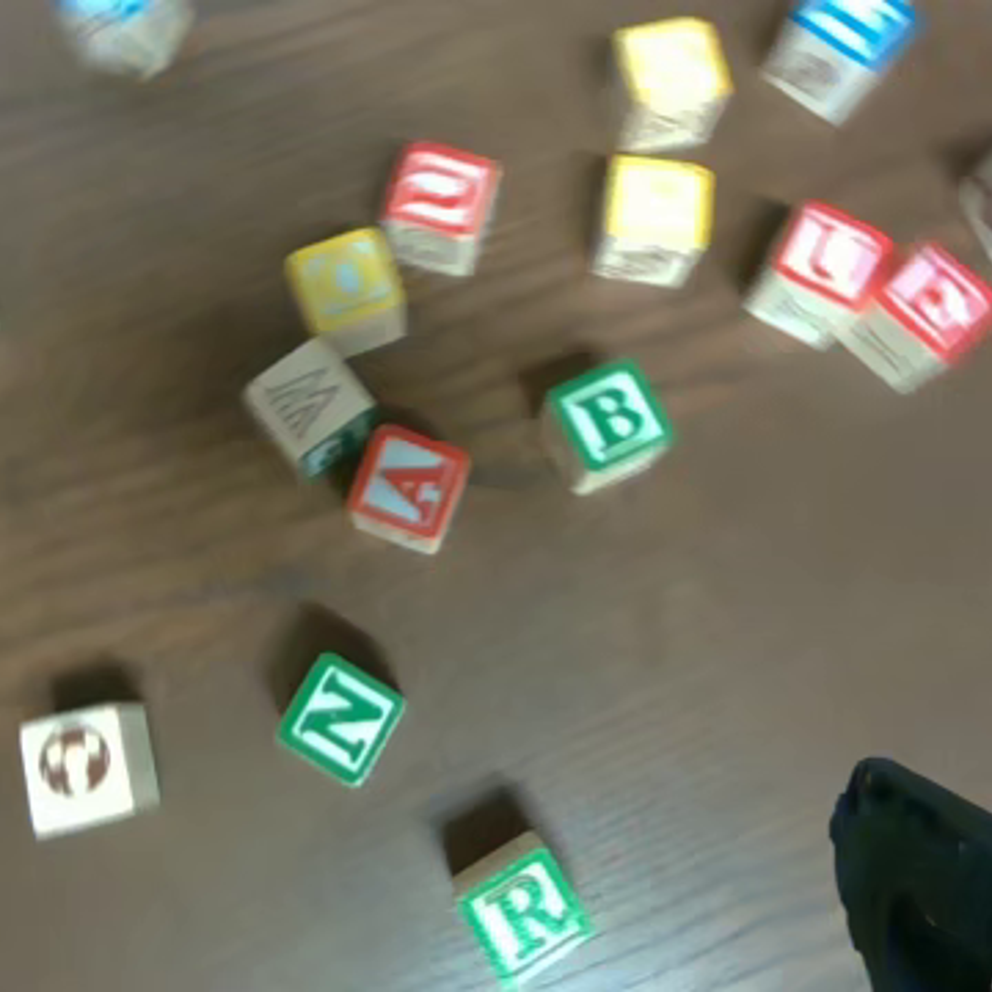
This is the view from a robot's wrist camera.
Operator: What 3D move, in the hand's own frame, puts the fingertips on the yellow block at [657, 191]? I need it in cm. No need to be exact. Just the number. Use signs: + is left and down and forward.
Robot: -9, -3, 24
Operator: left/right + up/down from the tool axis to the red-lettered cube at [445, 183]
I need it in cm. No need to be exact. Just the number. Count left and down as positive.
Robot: -2, -3
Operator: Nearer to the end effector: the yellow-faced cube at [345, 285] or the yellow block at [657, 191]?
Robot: yellow-faced cube
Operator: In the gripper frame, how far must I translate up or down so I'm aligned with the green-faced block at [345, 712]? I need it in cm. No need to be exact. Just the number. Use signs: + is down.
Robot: 10
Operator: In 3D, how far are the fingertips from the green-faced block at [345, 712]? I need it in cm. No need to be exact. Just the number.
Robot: 17
